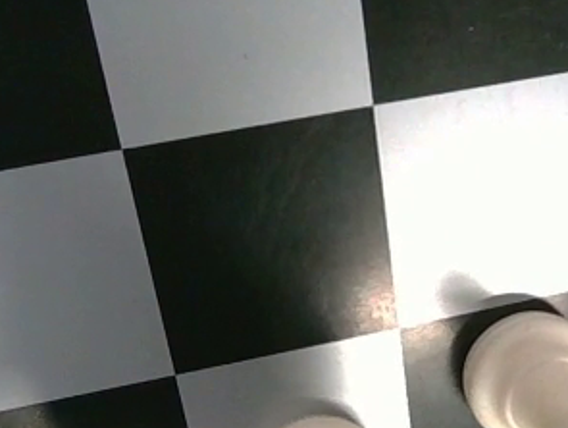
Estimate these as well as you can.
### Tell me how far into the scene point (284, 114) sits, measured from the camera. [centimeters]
9.4 cm

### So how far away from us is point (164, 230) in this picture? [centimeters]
9.7 cm

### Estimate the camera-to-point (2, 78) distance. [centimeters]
8.9 cm

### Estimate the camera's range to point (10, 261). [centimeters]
9.5 cm

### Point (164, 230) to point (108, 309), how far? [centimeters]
1.3 cm

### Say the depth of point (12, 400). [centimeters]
10.1 cm

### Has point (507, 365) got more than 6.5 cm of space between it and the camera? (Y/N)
Y

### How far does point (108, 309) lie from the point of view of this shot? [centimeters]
9.9 cm

